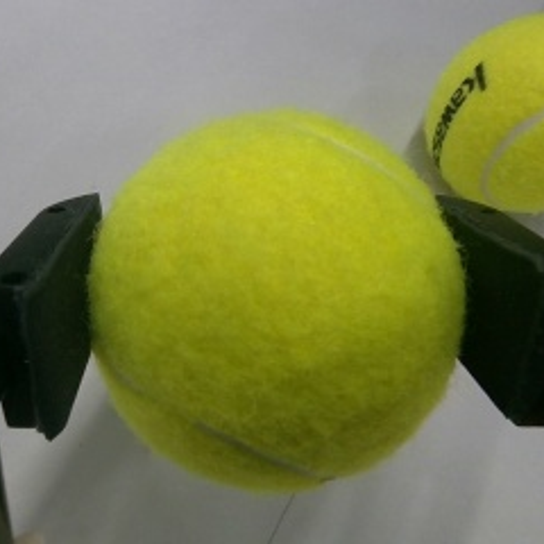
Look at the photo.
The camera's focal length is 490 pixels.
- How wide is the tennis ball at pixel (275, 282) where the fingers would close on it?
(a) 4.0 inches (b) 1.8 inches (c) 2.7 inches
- c
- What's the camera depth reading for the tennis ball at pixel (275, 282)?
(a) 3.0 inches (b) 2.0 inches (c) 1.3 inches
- a
